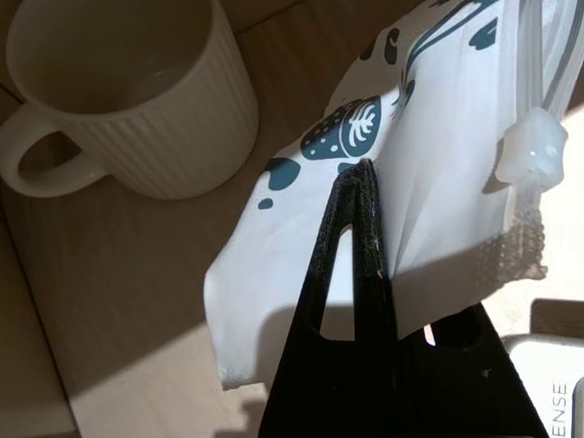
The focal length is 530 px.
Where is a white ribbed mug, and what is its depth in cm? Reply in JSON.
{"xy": [123, 59], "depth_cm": 27.9}
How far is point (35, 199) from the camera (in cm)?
30.3
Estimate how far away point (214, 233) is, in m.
0.290
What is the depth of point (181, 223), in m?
0.293
